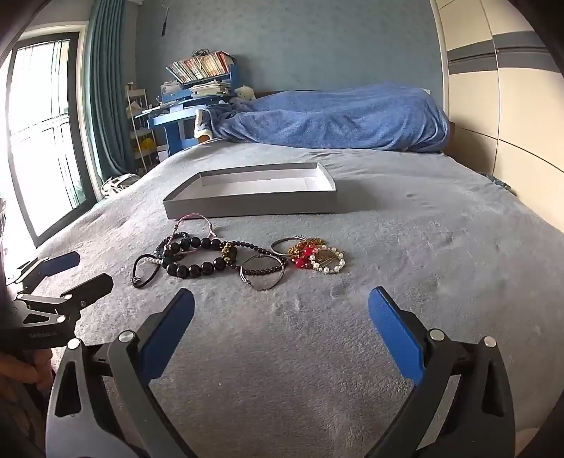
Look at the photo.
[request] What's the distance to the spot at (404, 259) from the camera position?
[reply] The camera is 226 mm from the spot at (404, 259).
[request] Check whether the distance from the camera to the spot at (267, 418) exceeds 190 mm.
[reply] no
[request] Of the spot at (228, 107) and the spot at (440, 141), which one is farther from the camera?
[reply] I think the spot at (228, 107).
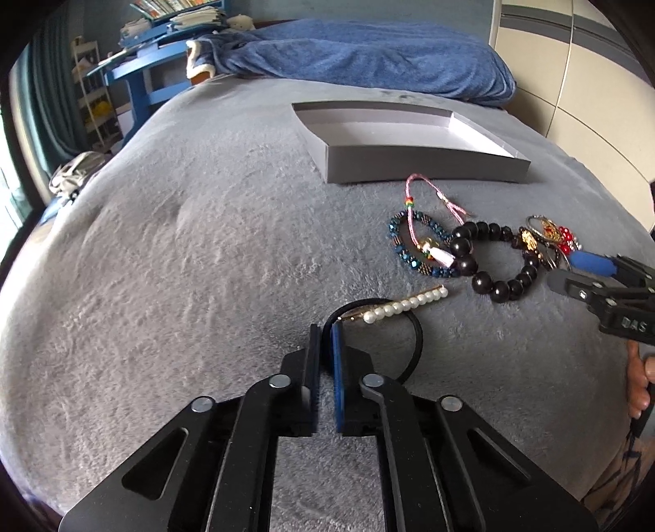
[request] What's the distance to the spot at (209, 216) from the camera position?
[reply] The camera is 179 mm from the spot at (209, 216).
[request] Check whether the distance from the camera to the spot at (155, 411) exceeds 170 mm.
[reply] no
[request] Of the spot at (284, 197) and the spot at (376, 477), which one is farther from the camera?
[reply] I think the spot at (284, 197).
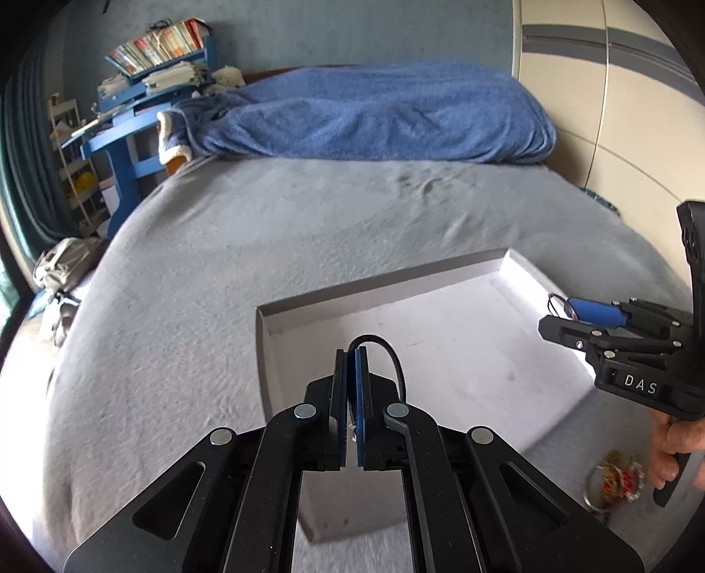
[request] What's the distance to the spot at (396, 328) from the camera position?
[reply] The camera is 250 mm from the spot at (396, 328).
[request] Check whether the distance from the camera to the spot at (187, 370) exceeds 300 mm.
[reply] no
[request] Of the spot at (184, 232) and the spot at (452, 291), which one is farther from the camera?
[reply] I think the spot at (184, 232).
